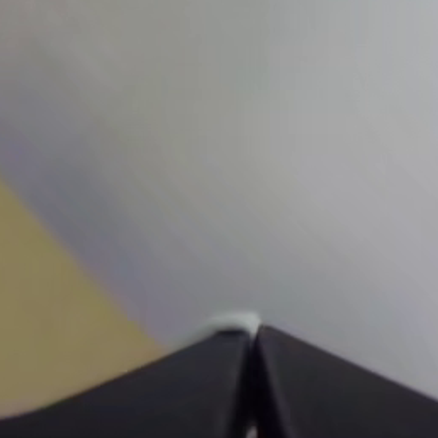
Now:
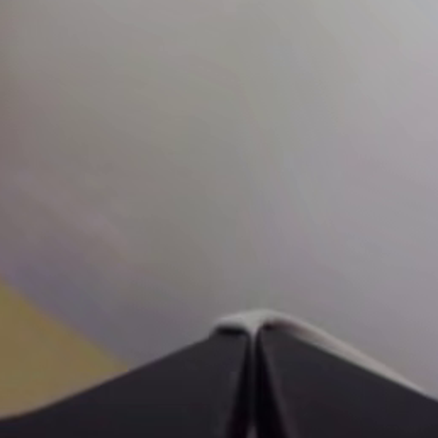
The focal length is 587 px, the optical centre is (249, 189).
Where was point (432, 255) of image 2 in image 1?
[424, 208]
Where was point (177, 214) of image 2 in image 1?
[151, 71]
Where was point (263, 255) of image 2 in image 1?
[236, 147]
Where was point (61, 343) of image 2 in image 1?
out of view
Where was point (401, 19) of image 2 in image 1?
out of view
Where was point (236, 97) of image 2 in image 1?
out of view
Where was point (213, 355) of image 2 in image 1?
on the gripper
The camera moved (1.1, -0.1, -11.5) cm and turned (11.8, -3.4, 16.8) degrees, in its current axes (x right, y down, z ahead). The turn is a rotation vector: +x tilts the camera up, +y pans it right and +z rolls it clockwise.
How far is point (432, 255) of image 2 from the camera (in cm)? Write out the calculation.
In image 1: (424, 208)
Lens distortion: too large to triangulate
Depth: about 68.9 cm
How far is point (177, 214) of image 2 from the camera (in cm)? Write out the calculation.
In image 1: (151, 71)
Lens distortion: small
Corrected for the turn = (151, 71) rotated by (-11.8, 3.4, -16.8) degrees = (176, 220)
Parallax in y = 220 - 214 = 6 px, too small to triangulate
Depth: about 73.2 cm
